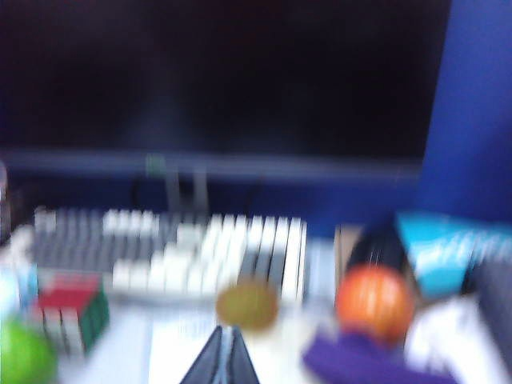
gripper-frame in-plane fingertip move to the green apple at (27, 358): left by 200 mm, down by 212 mm
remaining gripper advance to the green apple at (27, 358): 130 mm
